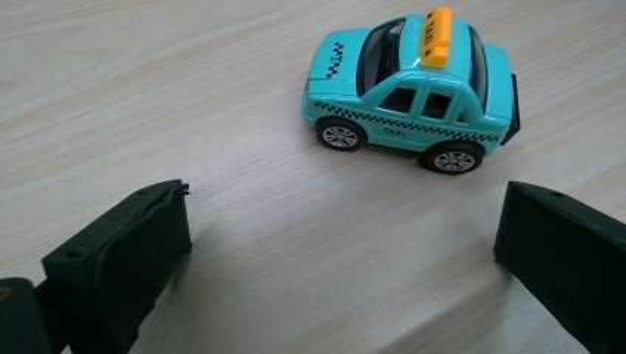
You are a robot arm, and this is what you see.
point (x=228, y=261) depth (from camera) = 98 millimetres.
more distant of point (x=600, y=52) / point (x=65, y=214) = Point (x=600, y=52).
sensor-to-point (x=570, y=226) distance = 65 millimetres.
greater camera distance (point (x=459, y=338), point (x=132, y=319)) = Point (x=459, y=338).
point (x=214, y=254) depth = 99 millimetres.
